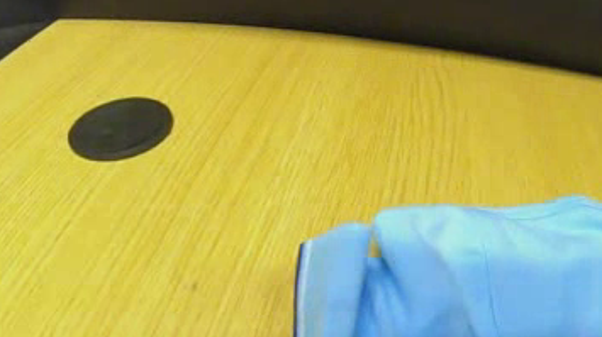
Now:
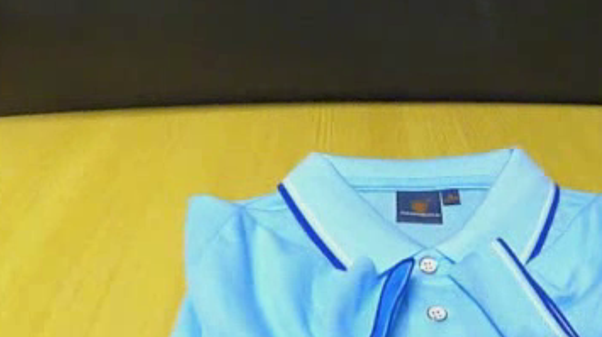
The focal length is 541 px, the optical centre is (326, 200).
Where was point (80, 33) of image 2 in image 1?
out of view
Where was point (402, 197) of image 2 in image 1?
out of view
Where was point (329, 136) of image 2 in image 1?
out of view
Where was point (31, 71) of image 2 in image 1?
out of view
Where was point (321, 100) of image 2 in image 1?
out of view
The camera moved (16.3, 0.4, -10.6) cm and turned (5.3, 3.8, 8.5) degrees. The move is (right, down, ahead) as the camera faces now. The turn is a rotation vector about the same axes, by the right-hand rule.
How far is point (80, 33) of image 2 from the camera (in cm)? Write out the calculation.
In image 1: out of view, so can't triangulate
Estimated depth ~ 38.8 cm
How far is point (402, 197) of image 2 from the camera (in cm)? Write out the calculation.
In image 1: out of view, so can't triangulate
Estimated depth ~ 31.9 cm
